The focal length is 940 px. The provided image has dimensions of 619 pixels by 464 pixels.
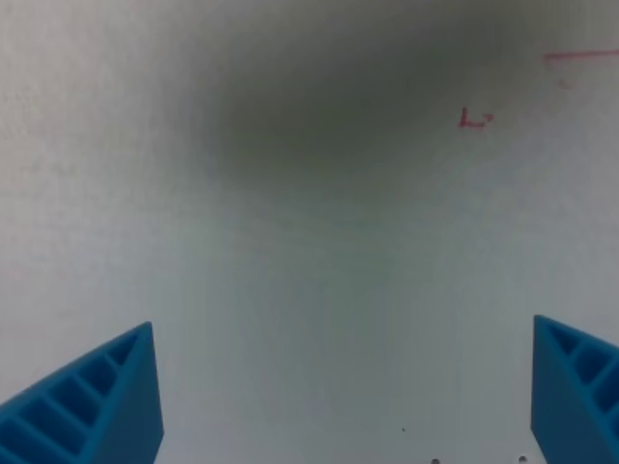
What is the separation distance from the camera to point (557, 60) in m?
0.329

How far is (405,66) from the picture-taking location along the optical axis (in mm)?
330

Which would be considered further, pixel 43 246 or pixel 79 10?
pixel 43 246

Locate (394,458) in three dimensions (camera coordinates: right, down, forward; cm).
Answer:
(3.5, 9.3, 38.6)

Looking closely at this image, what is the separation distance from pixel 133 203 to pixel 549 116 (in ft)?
0.500

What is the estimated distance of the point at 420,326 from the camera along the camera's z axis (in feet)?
1.201

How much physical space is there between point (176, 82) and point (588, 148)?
0.485 feet

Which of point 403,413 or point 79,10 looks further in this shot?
point 403,413

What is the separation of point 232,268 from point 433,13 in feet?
0.387

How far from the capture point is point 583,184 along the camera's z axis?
345 millimetres

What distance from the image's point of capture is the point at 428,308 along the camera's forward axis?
0.363 metres

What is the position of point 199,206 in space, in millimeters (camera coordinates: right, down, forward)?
(-40, -9, 349)

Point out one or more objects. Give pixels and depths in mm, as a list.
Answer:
- white table (301,234): 353 mm

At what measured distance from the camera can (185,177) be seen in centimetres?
34.5

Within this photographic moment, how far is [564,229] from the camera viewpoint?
1.153 ft

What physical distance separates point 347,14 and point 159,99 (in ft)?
0.234

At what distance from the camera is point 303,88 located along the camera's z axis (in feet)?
1.092

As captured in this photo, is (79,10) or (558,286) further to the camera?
(558,286)
